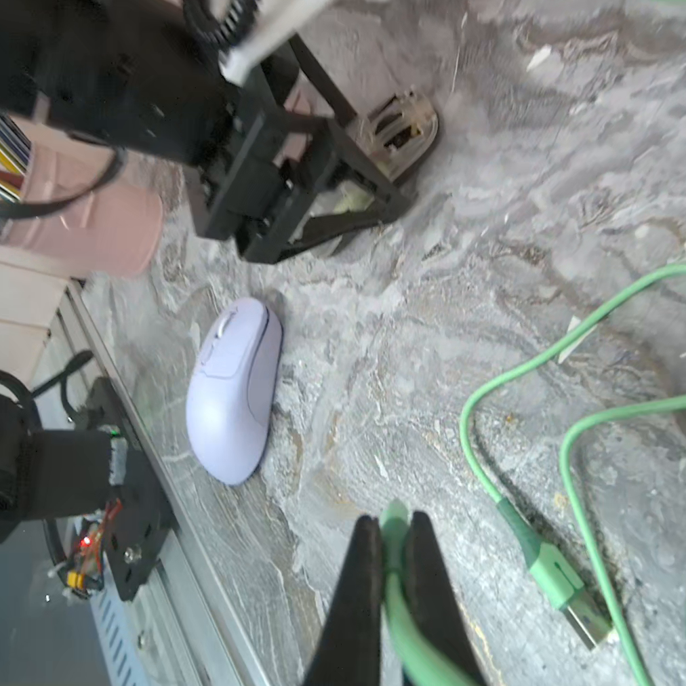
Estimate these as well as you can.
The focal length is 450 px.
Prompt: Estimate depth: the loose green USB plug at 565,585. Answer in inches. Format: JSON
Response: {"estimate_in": 6.4}

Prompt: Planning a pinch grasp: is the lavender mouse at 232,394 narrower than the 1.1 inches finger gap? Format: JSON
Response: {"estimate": false}

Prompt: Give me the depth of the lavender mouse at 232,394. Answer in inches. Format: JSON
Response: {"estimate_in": 10.8}

